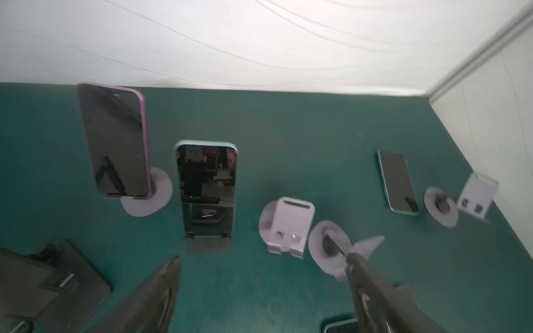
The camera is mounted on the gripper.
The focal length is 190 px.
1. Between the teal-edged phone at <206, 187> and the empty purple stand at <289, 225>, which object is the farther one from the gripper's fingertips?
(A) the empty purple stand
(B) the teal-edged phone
(A) the empty purple stand
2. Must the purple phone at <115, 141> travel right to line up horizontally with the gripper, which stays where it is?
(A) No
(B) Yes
(B) Yes
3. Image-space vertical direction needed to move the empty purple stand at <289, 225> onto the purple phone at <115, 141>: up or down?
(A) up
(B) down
(A) up
